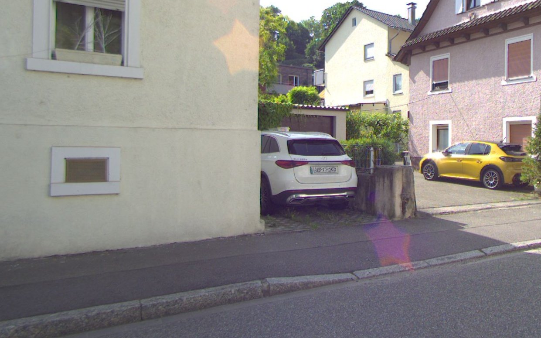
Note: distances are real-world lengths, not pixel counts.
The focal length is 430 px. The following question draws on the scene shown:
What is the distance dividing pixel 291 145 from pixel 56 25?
408 centimetres

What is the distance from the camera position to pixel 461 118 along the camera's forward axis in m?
15.7

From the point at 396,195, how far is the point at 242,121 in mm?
3341

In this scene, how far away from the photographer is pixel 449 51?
16125mm

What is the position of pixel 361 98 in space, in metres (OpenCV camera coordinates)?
(7.05, -5.23, 32.34)

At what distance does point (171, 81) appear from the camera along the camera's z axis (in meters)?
6.46

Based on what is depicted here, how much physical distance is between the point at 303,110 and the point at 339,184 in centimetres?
698

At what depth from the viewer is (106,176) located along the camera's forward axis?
6189mm

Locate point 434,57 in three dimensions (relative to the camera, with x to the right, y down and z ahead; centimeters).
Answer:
(683, -445, 1693)

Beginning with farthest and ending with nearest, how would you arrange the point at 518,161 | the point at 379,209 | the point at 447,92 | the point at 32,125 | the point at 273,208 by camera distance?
the point at 447,92
the point at 518,161
the point at 273,208
the point at 379,209
the point at 32,125

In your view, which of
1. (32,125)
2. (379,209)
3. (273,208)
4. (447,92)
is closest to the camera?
(32,125)

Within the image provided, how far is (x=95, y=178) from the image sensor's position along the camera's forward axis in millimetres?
6140

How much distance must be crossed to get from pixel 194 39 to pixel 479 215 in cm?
627

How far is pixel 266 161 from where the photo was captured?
8410 millimetres

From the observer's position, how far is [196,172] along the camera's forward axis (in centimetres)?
665

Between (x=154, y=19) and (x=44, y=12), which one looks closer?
(x=44, y=12)

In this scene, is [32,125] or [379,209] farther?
[379,209]

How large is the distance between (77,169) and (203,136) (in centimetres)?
169

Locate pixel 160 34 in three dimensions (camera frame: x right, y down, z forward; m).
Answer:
(-1.56, -1.87, 6.34)

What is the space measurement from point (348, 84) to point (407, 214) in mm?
26763

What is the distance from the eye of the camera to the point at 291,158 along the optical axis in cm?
808

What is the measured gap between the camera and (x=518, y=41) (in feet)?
43.9

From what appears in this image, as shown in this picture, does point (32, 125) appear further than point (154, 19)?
No
